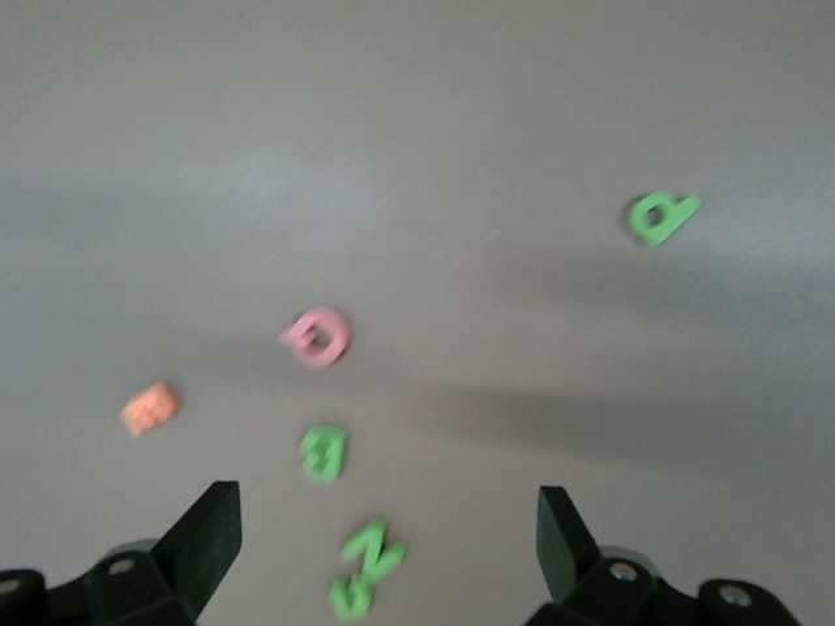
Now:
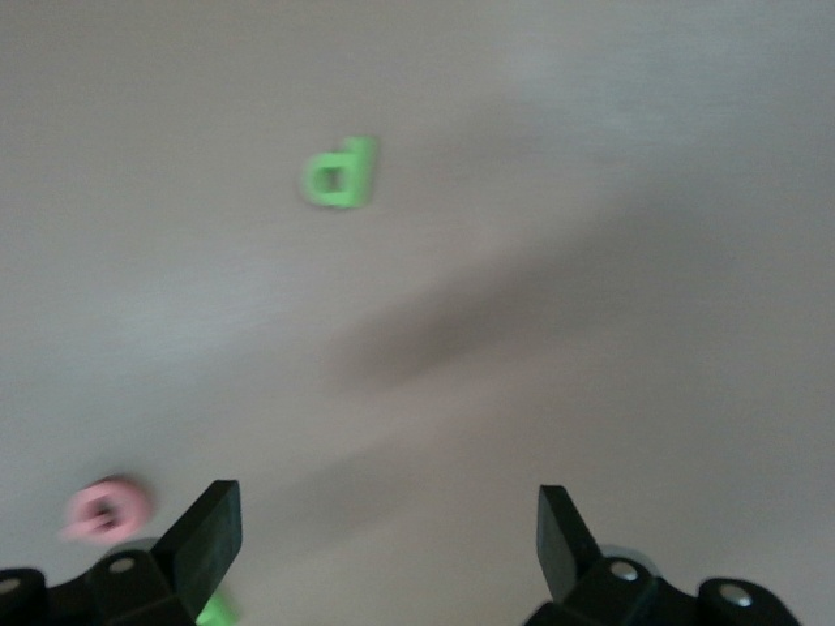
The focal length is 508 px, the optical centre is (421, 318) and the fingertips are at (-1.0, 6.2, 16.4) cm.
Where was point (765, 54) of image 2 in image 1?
out of view
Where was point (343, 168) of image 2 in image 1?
[667, 213]
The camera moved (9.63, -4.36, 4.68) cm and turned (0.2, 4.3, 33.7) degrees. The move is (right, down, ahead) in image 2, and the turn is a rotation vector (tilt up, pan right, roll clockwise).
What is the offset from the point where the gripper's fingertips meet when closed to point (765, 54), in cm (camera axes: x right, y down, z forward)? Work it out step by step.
In image 1: out of view, so can't triangulate
Estimated depth ≈ 23.6 cm
Right of the camera ≈ 16.2 cm
Down from the camera ≈ -12.5 cm
Offset = (right, down, depth) − fingertips = (16.2, -12.5, 23.6) − (-1.0, 6.2, 16.4) = (17.2, -18.7, 7.2) cm
Would closing now pinch that exact spot? no
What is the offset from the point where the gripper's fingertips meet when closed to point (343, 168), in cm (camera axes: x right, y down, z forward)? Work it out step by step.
In image 1: (667, 213)
Lens distortion: small
With the camera's turn undone = (667, 213) rotated by (-0.2, -4.3, -33.7) degrees = (528, 113)
Parallax in x = 528 − 343 = 185 px
Pixels from centre = 528 − 421 = 107 px
Depth = (focal length × move right − pixels from centre × move ahead) / parallax = (508 × 9.63 − 107 × 4.68) / 185 = (4892.04 − 500.76) / 185 = 4391.28 / 185 = 23.7 cm
Right of the camera = (x − centre x) × depth / focal length = (343 − 421) × 23.7 / 508 = -3.6 cm
Down from the camera = (y − centre y) × depth / focal length = (168 − 318) × 23.7 / 508 = -7.0 cm
Offset = (right, down, depth) − fingertips = (-3.6, -7.0, 23.7) − (-1.0, 6.2, 16.4) = (-2.6, -13.2, 7.3) cm
Would closing now pinch that exact spot? no
